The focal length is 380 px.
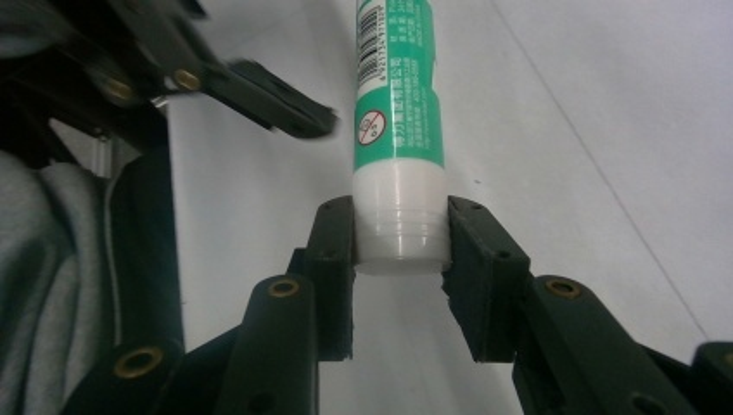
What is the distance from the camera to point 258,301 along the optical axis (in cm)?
6.7

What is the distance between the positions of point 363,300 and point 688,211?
0.123m

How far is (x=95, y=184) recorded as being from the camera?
11.77 inches

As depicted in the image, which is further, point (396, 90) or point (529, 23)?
point (529, 23)

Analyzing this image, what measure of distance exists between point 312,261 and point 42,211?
0.285 m

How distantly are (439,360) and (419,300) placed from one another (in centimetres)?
2.4

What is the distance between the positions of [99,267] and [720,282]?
33.3 centimetres

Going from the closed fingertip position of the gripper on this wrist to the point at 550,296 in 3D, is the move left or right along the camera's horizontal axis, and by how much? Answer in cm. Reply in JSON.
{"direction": "right", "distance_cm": 2.5}

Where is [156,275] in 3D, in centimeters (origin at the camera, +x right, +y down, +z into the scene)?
(-14.8, 4.8, 26.6)

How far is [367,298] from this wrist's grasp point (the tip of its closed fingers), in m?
0.057

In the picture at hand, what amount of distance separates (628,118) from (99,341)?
1.036 ft

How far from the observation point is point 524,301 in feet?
0.238

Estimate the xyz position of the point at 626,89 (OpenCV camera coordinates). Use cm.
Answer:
(10.5, -4.8, 14.9)

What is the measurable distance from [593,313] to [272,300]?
56mm

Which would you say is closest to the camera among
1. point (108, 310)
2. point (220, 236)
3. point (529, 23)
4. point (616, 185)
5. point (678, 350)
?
point (678, 350)

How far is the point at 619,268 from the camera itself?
132 mm

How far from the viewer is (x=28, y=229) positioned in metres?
0.251

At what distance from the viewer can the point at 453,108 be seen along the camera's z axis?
0.569 ft

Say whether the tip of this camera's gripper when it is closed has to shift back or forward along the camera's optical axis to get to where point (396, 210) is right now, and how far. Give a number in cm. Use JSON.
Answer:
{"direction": "back", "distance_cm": 2.8}

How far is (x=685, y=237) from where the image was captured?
0.128 meters

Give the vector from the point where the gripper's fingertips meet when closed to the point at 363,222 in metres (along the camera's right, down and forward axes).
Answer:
(-0.009, -0.005, -0.025)

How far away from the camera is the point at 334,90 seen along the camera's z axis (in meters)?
0.201

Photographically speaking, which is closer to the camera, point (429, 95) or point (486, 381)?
point (429, 95)

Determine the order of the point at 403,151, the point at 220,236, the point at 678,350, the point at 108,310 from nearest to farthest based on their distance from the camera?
1. the point at 403,151
2. the point at 678,350
3. the point at 220,236
4. the point at 108,310

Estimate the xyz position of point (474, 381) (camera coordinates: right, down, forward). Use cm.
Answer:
(4.0, 6.3, 13.6)

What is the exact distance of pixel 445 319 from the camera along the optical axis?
0.482ft

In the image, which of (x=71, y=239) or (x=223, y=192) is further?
(x=71, y=239)
